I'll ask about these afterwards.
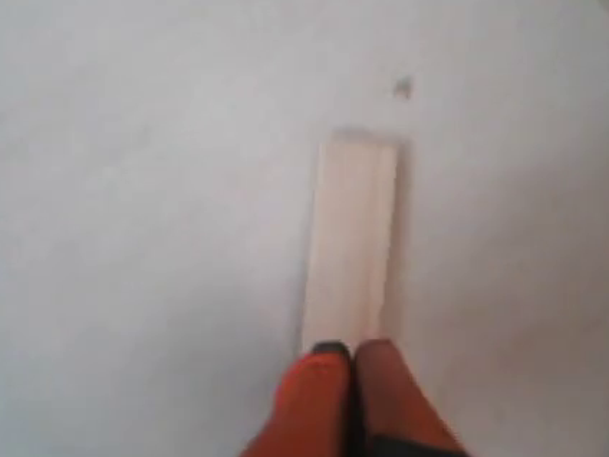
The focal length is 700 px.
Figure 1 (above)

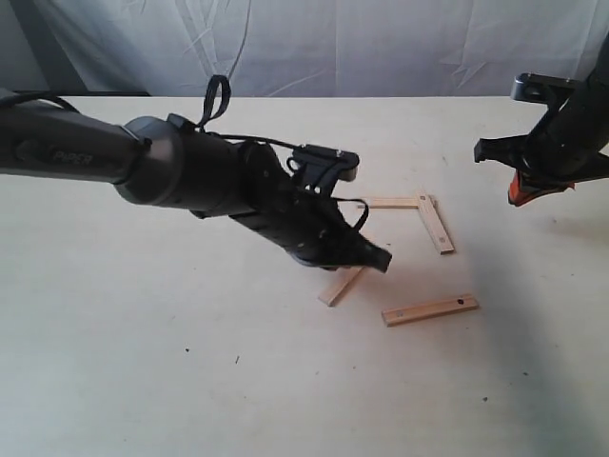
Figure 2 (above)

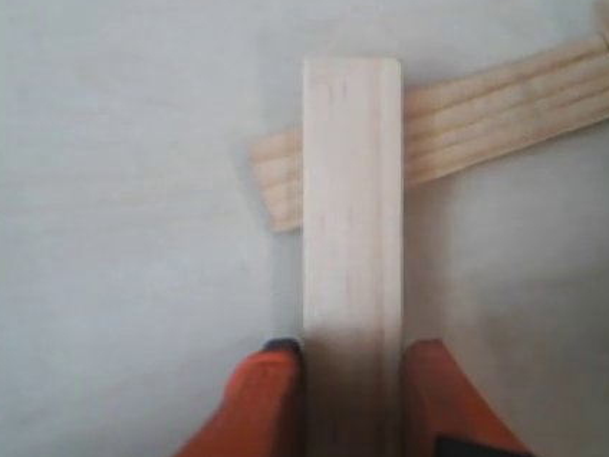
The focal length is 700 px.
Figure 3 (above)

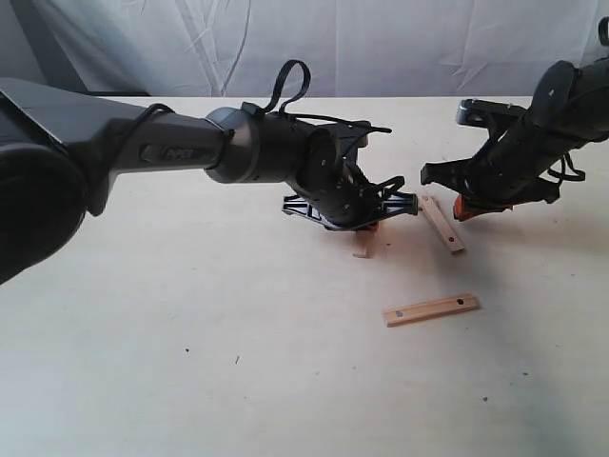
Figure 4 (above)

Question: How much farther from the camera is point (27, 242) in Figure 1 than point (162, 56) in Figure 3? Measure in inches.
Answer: 0.8 inches

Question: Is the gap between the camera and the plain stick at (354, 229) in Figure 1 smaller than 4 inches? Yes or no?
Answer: no

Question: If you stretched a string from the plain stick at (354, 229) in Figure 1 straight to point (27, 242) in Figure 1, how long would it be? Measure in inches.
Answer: roughly 2.7 inches

